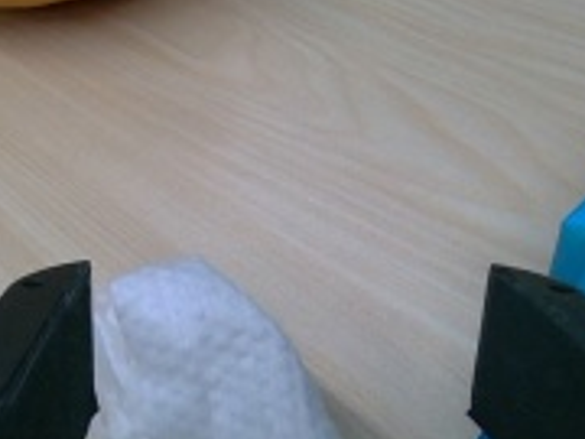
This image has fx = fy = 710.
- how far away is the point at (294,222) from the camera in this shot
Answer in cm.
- 20.6 centimeters
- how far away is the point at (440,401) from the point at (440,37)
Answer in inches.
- 5.5 inches
